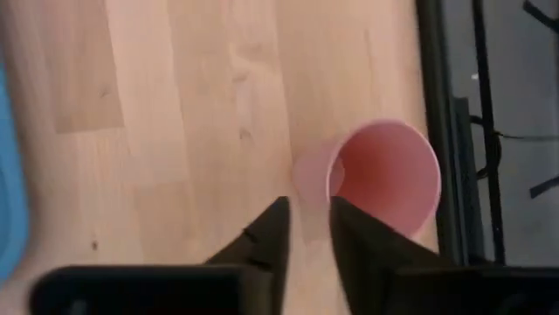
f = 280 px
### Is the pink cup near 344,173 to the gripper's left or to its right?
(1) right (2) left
(1)

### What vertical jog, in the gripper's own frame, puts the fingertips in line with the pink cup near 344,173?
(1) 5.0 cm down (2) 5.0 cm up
(1)

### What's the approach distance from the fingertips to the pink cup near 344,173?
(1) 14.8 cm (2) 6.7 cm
(1)

